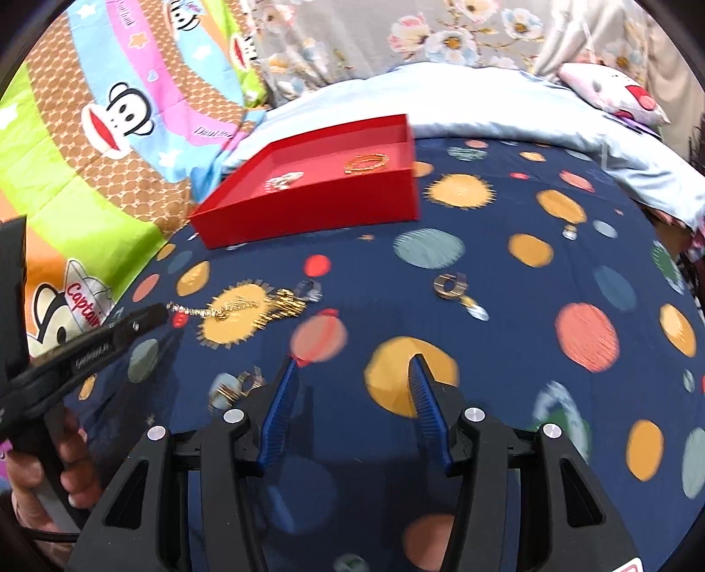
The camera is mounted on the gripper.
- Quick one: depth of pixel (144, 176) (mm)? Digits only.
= 375
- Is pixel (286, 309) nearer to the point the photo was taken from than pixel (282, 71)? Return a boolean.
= True
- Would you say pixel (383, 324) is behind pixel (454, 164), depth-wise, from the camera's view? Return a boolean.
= False
